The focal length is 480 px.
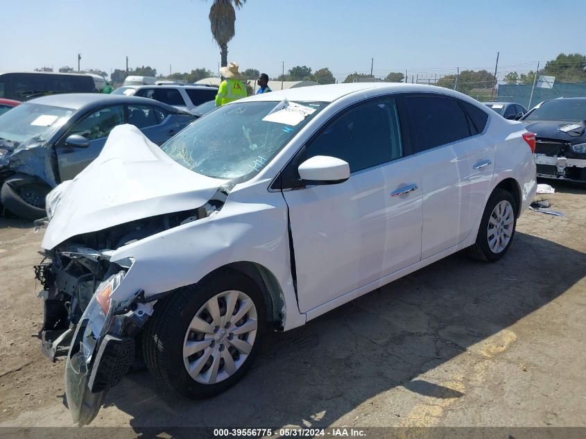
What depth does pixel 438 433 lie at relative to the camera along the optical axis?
2.54 meters

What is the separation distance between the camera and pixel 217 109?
4301 millimetres

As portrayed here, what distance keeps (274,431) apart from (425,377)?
3.40 ft

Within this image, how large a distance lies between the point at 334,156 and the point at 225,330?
1.37m

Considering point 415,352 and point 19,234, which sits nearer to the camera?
point 415,352

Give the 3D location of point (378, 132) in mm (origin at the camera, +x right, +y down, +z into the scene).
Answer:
(639, -655, 3576)

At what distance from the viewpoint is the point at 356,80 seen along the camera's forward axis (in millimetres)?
19109

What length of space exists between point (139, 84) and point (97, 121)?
46.6 ft

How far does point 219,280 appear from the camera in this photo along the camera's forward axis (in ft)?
8.73

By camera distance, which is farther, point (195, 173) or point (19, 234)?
point (19, 234)

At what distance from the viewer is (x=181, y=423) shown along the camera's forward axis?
263 centimetres

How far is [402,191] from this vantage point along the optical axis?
11.5 feet

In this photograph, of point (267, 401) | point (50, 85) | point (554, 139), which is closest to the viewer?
point (267, 401)

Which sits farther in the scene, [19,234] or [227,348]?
[19,234]

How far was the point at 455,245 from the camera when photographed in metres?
4.21

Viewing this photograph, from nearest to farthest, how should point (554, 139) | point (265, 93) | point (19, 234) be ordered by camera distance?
point (265, 93) < point (19, 234) < point (554, 139)

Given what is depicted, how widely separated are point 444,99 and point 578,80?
28.4 metres

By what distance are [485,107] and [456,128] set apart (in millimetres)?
673

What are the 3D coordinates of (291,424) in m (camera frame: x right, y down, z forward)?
(-0.01, 1.12, 2.62)

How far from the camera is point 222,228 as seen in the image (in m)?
2.67

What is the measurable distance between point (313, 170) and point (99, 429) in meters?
1.89

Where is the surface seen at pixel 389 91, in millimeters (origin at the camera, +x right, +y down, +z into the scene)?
(759, -1005, 3760)

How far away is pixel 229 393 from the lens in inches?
113
